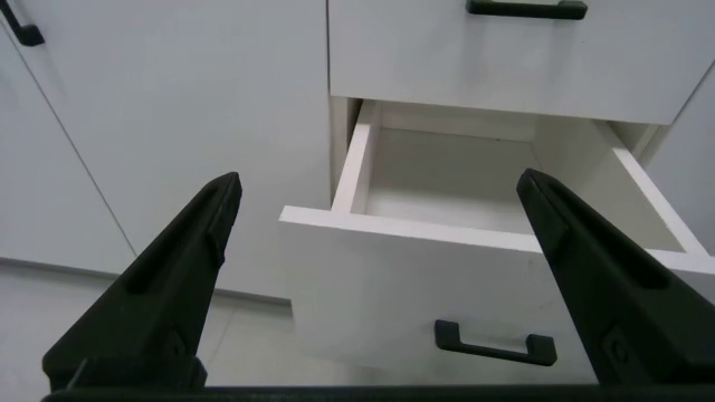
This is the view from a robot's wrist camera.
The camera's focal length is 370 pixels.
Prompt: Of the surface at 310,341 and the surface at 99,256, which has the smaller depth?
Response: the surface at 310,341

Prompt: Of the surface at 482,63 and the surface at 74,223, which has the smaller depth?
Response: the surface at 482,63

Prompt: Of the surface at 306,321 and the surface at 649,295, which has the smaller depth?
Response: the surface at 649,295

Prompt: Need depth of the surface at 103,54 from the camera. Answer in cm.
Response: roughly 42.0 centimeters

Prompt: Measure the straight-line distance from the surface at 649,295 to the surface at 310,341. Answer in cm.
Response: roughly 34.3 centimeters

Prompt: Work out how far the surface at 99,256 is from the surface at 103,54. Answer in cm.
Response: roughly 41.2 centimeters

